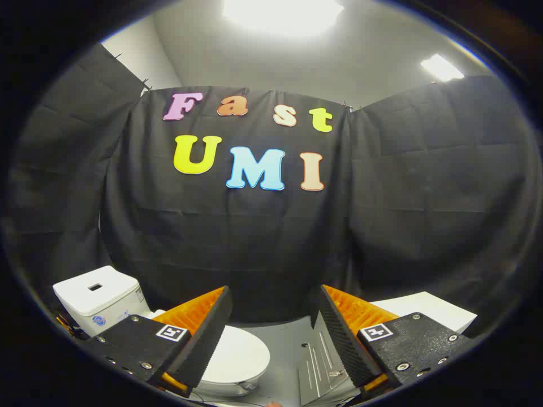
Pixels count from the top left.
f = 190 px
What's the camera's distance to the surface at (297, 250)? Answer in a sentence.
Answer:
I'd estimate 1155 millimeters.
camera to the surface at (244, 156) distance pls
Tell me briefly.
Answer:
Depth: 1193 millimeters.
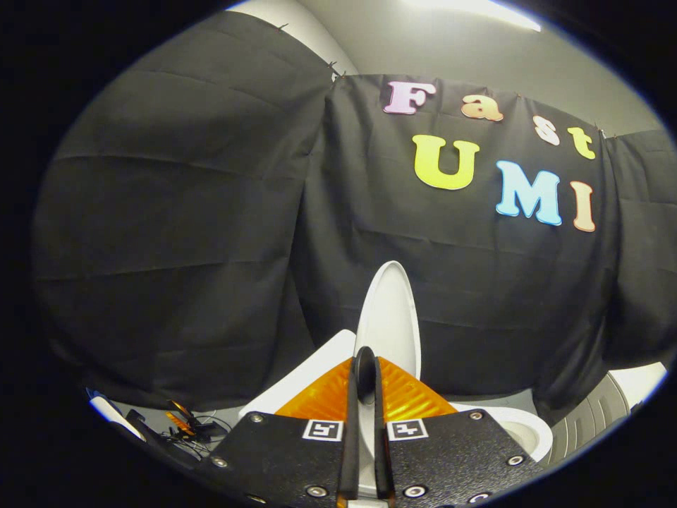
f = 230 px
What's the camera's distance to the surface at (434, 228)? Answer in a sentence.
Answer:
I'd estimate 944 millimeters.
camera to the surface at (556, 298) distance pls
Tell me briefly.
Answer:
Depth: 720 millimeters.
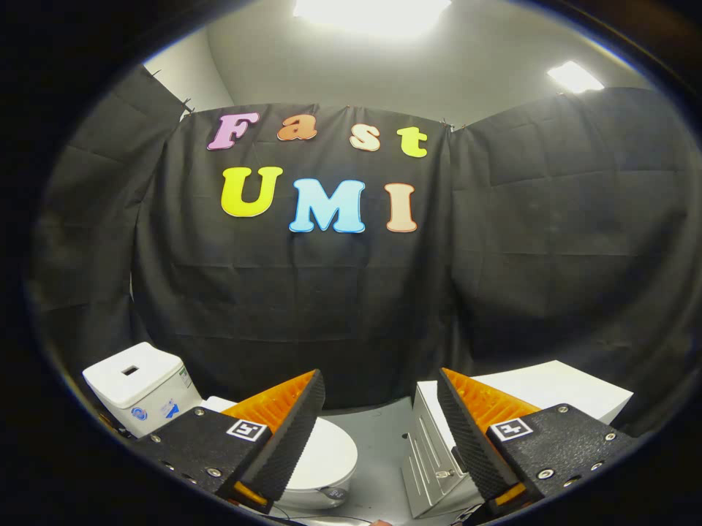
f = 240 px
What's the camera's distance to the grey floor at (380, 437)? Answer in a sentence.
Answer:
I'd estimate 815 millimeters.
camera to the white cabinet at (548, 391) distance pls
Tell me briefly.
Answer:
Depth: 362 millimeters.
